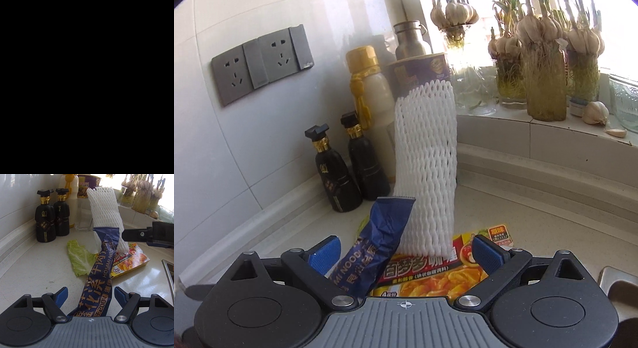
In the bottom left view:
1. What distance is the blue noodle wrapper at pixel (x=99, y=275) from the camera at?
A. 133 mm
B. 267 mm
A
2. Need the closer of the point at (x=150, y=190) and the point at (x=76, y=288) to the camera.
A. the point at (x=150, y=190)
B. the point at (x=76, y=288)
B
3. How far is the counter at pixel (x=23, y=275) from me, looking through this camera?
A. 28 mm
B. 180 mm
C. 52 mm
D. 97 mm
B
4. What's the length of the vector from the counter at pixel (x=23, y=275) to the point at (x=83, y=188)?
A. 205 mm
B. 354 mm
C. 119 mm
B
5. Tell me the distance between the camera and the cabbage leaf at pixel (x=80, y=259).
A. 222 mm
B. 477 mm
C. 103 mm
A
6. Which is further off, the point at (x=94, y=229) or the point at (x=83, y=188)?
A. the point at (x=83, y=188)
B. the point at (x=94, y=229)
A
